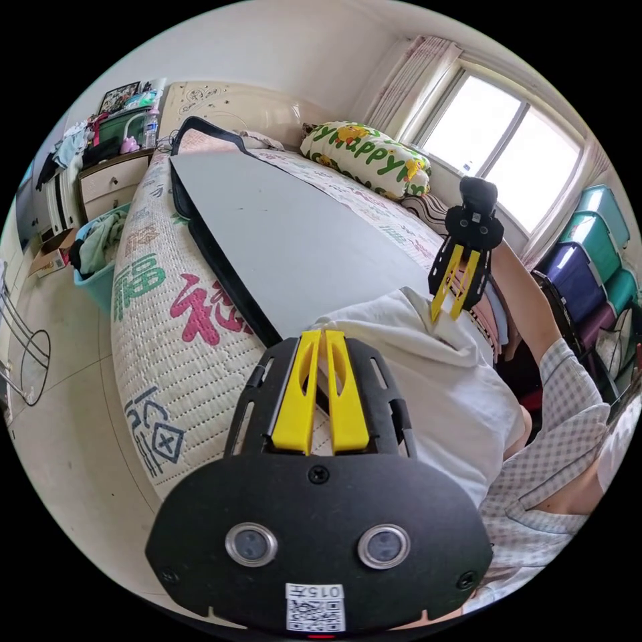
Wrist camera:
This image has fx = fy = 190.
<question>Could you estimate how far the spot at column 295, row 437 is from the camera (millimeters)?</question>
<answer>61</answer>
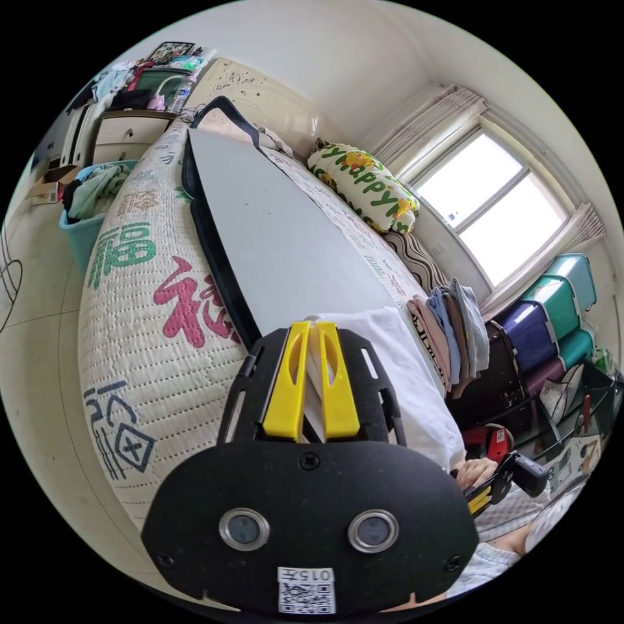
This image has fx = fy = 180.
<question>Could you estimate how far the spot at column 251, row 294 is from the camera (millimeters)?</question>
<answer>214</answer>
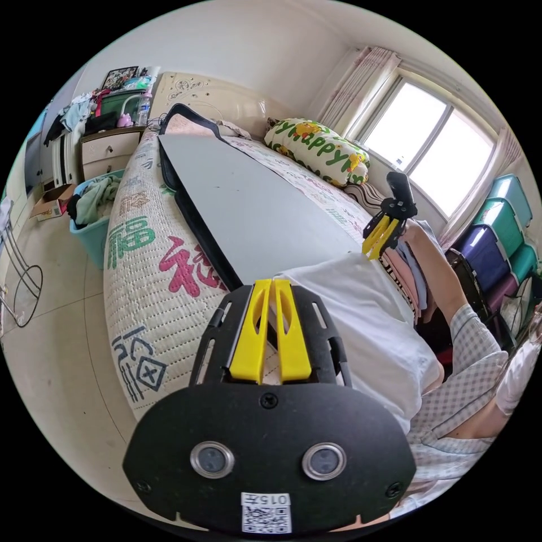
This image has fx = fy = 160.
<question>Could you estimate how far the spot at column 131, row 305 is from the camera (millimeters)?</question>
<answer>154</answer>
